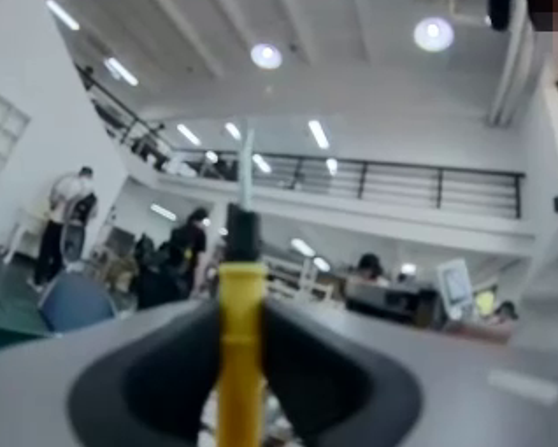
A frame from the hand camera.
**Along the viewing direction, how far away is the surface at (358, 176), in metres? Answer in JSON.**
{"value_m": 4.57}

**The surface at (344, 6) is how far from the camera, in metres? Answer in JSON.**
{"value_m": 3.96}

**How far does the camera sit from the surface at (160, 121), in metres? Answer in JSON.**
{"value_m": 7.52}

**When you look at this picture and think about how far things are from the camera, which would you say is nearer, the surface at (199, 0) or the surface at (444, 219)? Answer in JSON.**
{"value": "surface at (444, 219)"}

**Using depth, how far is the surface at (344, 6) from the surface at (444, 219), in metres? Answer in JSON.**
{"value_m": 4.14}

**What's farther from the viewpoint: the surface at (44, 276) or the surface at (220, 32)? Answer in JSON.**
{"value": "surface at (220, 32)"}

